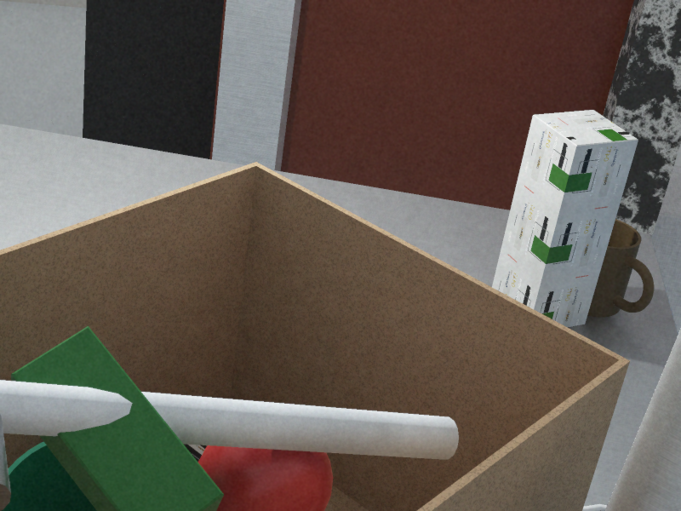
From the viewpoint of this photo, the surface at 417,418 is 661 mm away.
Relative to the camera, the box at 563,213 sits at a depth of 1019 mm.
From the viewpoint of this photo, the surface at 240,231 is 828 mm away.
